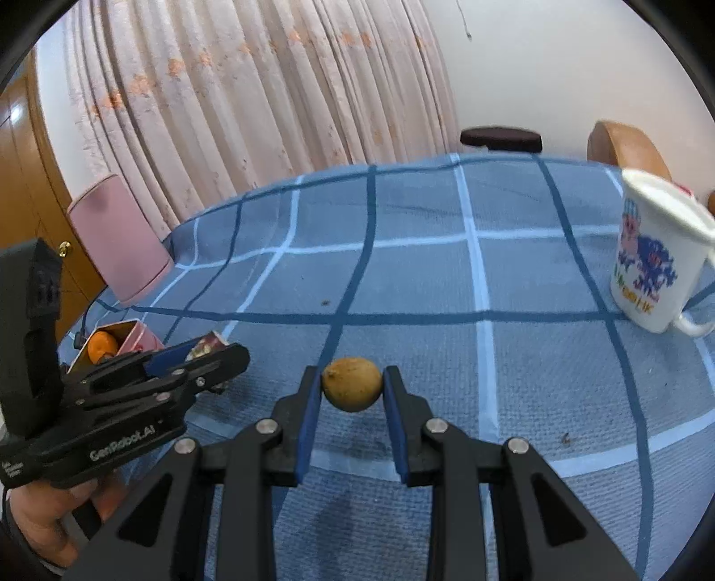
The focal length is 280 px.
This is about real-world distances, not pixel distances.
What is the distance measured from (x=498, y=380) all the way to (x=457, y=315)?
0.187 feet

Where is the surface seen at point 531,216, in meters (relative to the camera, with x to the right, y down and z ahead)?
(0.181, -0.089, 0.217)

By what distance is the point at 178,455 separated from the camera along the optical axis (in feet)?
0.186

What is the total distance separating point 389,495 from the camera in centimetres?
10.7

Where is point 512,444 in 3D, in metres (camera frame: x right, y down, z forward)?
(0.047, 0.040, 0.062)

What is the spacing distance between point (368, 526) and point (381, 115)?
5.992 feet

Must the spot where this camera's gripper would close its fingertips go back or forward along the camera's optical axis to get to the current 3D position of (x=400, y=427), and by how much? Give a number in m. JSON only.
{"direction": "back", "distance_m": 0.051}

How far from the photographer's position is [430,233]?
0.255m

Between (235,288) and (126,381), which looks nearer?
(126,381)

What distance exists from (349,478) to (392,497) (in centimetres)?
2.4

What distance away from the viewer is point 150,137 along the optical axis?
0.684 m

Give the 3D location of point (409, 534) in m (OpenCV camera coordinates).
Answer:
(0.027, 0.103, 0.089)

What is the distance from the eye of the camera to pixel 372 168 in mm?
308

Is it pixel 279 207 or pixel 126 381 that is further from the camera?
pixel 279 207

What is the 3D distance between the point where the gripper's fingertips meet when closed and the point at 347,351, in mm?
55

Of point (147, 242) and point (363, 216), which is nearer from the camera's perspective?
point (363, 216)

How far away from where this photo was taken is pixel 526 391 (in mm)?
122

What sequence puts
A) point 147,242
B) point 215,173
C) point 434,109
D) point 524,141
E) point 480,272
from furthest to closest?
point 434,109 → point 524,141 → point 215,173 → point 147,242 → point 480,272

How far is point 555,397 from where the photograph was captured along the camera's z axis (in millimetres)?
113

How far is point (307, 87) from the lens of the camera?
99.5cm

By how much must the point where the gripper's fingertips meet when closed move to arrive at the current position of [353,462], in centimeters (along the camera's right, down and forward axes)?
(0.1, 4.4, -0.4)

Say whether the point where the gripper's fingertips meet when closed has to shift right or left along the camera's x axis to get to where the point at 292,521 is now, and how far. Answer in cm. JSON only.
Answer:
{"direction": "left", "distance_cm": 3.0}

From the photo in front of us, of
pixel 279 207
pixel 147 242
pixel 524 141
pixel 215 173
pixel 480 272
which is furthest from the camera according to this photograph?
pixel 524 141

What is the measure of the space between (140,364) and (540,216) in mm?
362

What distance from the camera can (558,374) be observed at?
0.121m

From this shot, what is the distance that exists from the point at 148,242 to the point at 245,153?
850mm

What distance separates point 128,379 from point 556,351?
0.275m
